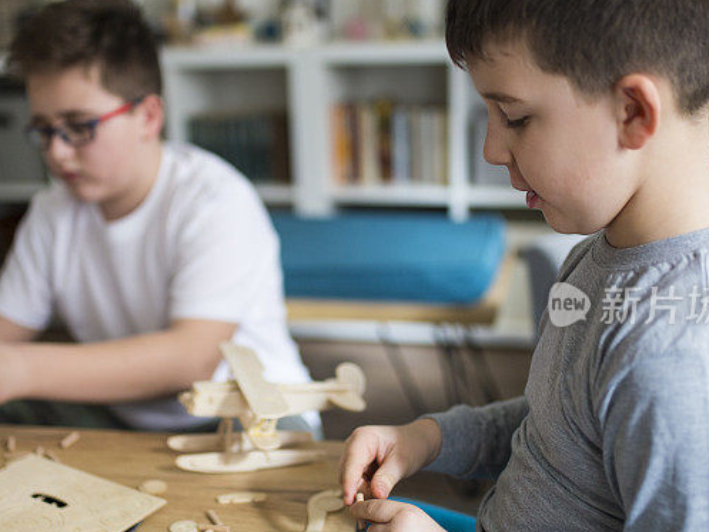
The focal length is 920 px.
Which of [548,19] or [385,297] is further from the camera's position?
[385,297]

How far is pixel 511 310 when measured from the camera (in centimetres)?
337

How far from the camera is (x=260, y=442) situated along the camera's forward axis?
3.37ft

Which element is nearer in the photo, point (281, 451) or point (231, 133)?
point (281, 451)

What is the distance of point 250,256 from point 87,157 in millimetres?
309

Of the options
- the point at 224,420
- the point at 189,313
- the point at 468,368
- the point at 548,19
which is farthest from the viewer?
the point at 468,368

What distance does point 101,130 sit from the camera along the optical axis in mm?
1476

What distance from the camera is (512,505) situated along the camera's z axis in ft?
2.89

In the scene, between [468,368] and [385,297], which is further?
[468,368]

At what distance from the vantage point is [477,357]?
10.2ft

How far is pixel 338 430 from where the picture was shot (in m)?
2.53

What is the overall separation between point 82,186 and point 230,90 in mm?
2204

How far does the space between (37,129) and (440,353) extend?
195 centimetres

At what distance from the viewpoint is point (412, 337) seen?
327cm

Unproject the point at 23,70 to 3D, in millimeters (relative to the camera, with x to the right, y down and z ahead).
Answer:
(-532, -315, 1467)

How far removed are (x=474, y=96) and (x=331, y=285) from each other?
1344 millimetres

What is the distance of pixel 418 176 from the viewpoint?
10.8ft

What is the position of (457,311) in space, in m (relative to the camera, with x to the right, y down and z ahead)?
(0.24, 0.11, 2.19)

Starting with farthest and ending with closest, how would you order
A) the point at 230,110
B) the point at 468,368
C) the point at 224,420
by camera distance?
1. the point at 230,110
2. the point at 468,368
3. the point at 224,420

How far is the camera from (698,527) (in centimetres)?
69

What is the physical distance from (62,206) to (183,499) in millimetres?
811

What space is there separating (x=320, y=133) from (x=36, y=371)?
209cm

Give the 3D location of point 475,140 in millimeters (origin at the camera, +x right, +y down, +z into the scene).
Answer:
(410, -426, 3195)
